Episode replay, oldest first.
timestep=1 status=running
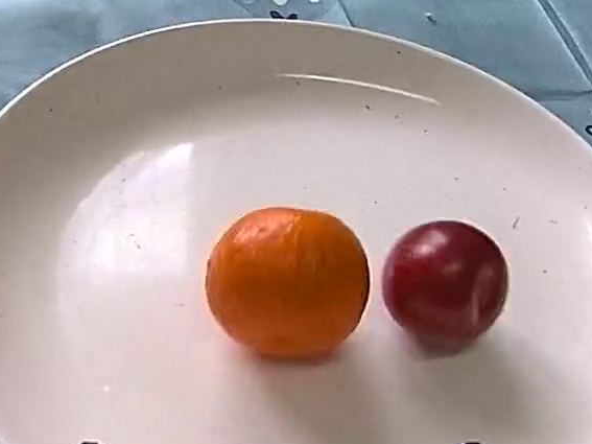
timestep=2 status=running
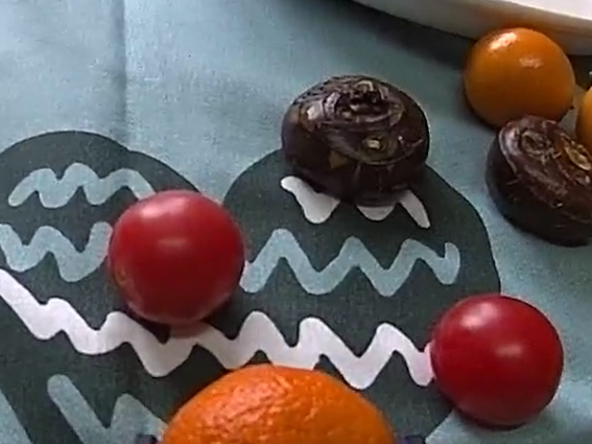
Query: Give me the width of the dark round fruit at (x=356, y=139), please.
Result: 4.2 cm.
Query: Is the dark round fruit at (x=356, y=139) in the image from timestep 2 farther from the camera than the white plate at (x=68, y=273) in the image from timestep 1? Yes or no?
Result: No.
